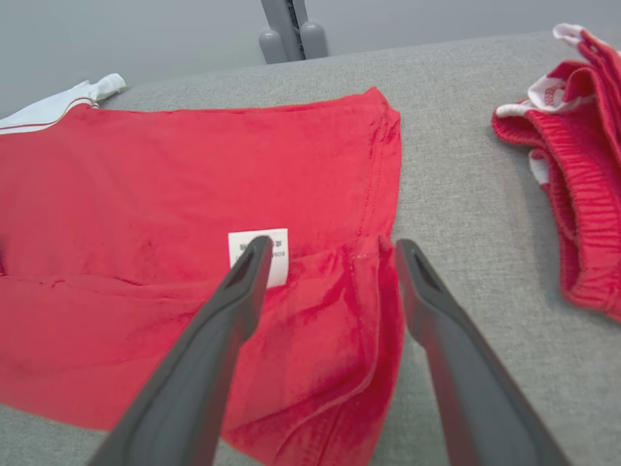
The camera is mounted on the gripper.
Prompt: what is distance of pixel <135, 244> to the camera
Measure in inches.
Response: 7.8 inches

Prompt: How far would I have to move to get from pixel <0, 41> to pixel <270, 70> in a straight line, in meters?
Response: 0.623 meters

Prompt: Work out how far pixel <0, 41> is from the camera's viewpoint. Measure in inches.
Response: 22.4 inches

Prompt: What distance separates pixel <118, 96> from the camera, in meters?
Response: 0.321 meters

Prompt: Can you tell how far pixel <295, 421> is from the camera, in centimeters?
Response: 12.7 centimeters

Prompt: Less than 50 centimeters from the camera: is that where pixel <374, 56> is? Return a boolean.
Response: True

